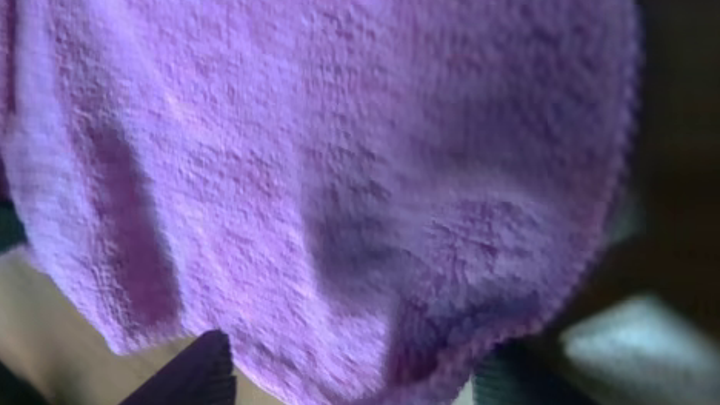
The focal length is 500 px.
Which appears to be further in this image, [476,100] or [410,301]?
[410,301]

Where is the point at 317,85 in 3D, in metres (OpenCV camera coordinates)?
(-0.008, -0.021, 0.088)

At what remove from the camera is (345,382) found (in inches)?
4.52

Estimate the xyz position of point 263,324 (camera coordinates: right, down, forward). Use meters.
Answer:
(-0.025, 0.031, 0.130)

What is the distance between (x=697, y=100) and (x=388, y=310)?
2.38 inches

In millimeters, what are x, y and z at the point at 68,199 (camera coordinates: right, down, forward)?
(-93, -1, 156)

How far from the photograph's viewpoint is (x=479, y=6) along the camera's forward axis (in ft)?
0.218

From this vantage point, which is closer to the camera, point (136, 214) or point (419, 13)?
point (419, 13)

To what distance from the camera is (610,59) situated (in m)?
0.062

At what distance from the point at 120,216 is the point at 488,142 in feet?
0.390

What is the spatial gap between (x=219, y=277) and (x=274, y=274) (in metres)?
0.025

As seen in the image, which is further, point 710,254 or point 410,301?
point 410,301

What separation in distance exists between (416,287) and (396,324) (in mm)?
11

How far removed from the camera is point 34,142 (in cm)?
16.9

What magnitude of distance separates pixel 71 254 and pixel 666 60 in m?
0.169

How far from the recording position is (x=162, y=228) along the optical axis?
0.481ft

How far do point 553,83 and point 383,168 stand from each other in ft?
0.101

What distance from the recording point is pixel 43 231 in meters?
0.174

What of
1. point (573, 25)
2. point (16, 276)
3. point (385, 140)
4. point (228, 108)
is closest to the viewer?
point (573, 25)

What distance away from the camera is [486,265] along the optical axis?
81mm

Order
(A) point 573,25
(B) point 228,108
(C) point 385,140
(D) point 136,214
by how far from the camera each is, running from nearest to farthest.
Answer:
(A) point 573,25, (C) point 385,140, (B) point 228,108, (D) point 136,214

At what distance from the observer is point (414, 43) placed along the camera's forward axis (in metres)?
0.074

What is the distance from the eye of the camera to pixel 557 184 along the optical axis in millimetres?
70
